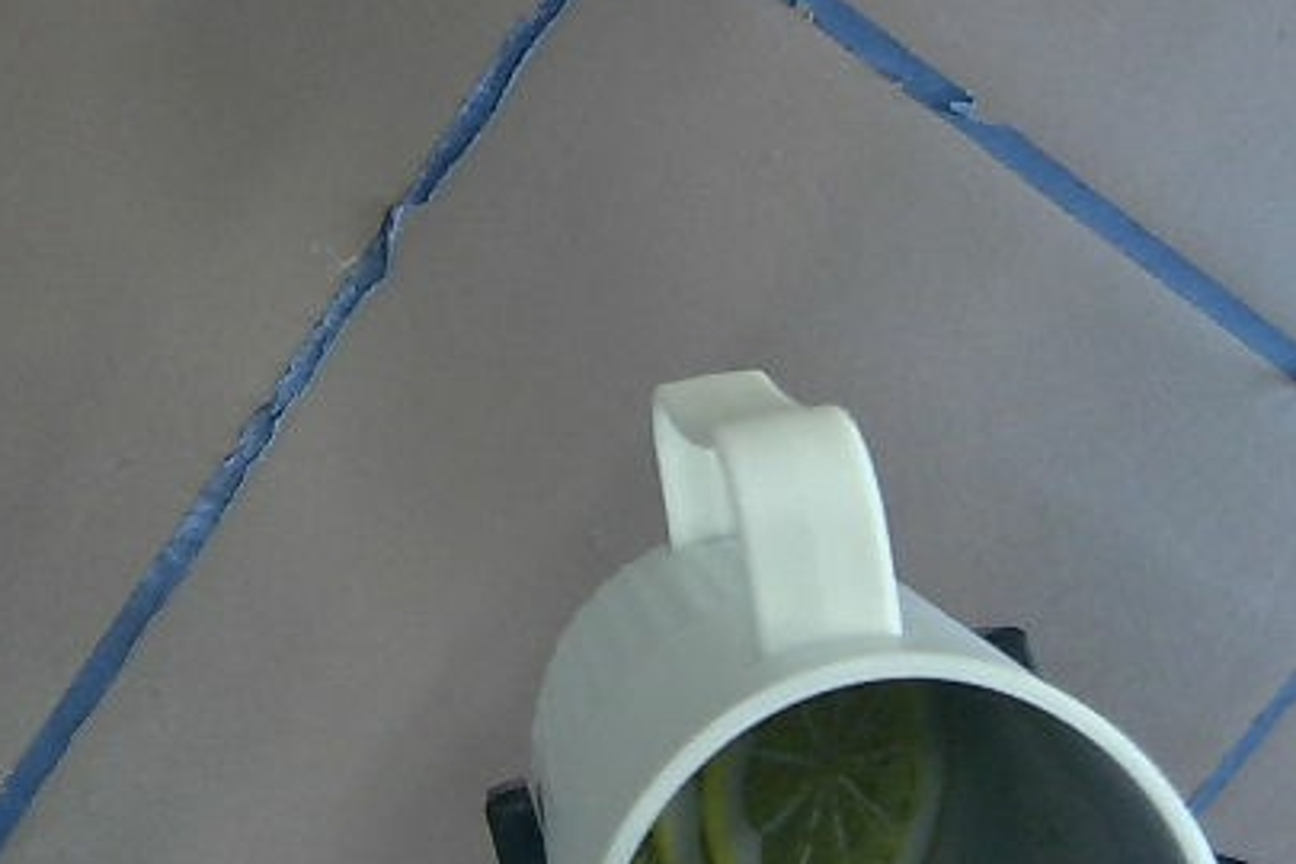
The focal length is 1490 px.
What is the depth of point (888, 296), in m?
0.446
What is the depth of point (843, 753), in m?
0.230
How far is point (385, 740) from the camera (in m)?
0.452
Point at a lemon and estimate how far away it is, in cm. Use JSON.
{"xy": [820, 801], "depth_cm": 23.1}
